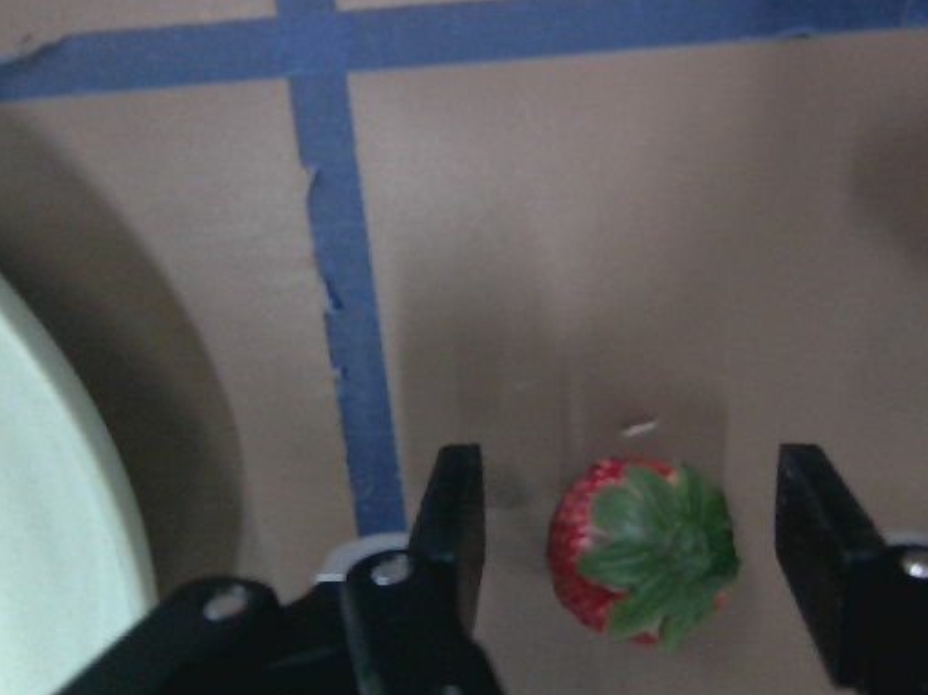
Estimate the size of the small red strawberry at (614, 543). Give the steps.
Real size ≈ 3.1 cm
Opposite edges: (549, 529), (735, 569)
Apparent size = √((735 - 549)² + (569 - 529)²) = 190 px
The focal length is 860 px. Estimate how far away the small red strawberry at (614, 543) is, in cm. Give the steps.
Depth = focal length × real size / apparent size = 860 × 3.1 / 190 = 14.0 cm
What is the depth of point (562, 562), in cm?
14.0
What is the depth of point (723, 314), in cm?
15.2
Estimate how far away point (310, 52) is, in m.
0.140
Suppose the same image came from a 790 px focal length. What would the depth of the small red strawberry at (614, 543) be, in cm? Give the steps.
Depth = focal length × real size / apparent size = 790 × 3.1 / 190 = 12.9 cm
